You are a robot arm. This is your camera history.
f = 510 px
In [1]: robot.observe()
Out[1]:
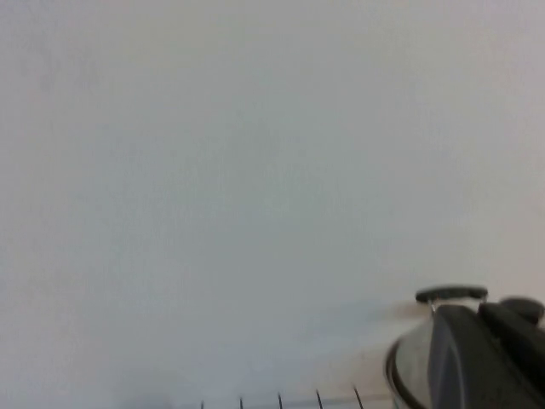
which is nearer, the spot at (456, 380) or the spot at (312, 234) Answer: spot at (456, 380)
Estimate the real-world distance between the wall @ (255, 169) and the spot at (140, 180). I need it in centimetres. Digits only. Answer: 13.1
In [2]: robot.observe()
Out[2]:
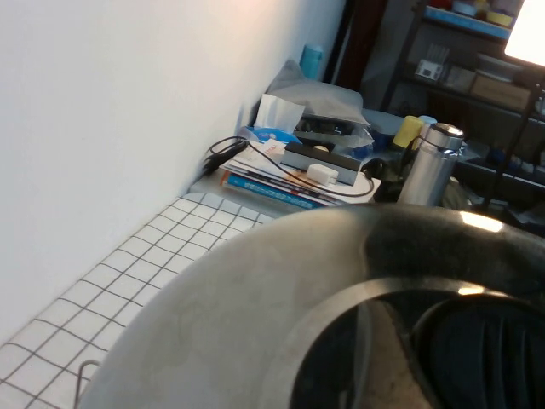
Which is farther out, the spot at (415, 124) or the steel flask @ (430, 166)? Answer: spot at (415, 124)
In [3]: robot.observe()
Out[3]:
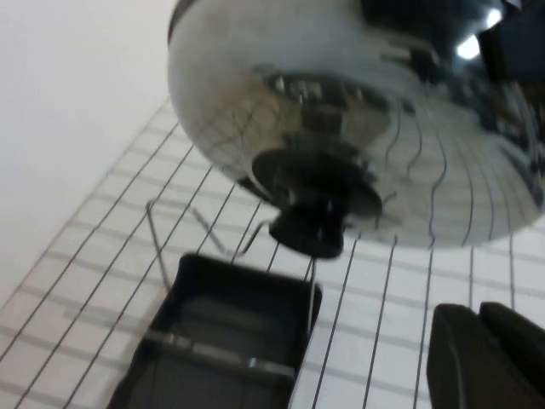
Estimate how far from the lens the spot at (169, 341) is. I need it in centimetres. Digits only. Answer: 51.0
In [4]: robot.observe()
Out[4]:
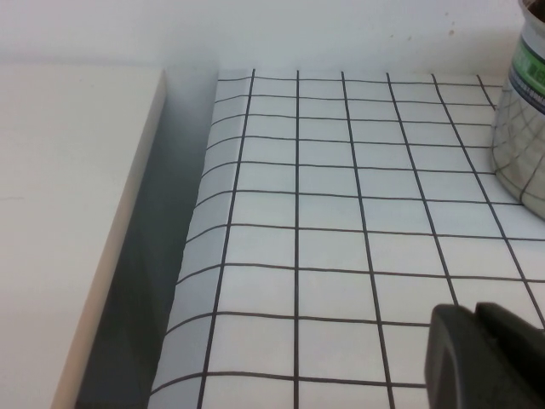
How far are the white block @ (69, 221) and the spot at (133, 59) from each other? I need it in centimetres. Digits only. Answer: 25.8
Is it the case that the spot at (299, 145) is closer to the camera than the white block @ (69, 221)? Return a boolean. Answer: false
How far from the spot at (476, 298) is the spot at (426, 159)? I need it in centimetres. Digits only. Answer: 15.4
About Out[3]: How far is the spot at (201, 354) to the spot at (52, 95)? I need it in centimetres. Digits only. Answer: 32.7
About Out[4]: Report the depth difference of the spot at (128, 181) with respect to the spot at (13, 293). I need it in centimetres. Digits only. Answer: 9.9
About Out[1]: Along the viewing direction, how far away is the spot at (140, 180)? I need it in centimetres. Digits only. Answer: 58.5
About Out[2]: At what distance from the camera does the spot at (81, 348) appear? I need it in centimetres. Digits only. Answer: 66.2
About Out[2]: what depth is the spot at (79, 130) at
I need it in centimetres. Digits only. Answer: 67.3
